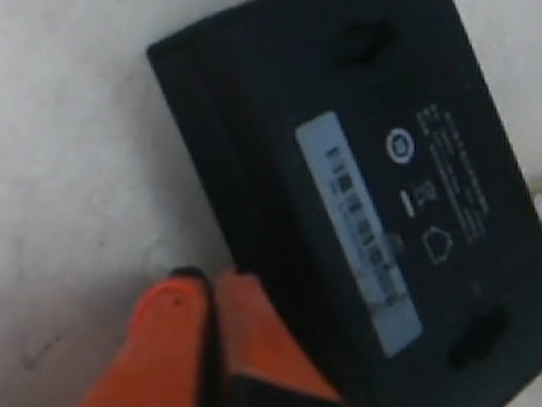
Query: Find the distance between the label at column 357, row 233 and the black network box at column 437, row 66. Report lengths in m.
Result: Roughly 0.034 m
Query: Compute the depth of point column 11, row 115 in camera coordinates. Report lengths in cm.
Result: Roughly 11.0 cm
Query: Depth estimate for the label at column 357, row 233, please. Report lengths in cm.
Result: Roughly 11.4 cm
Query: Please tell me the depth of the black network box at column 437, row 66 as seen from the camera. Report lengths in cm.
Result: Roughly 12.7 cm
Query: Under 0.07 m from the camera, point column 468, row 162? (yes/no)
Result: No
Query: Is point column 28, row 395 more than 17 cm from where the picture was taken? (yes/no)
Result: No
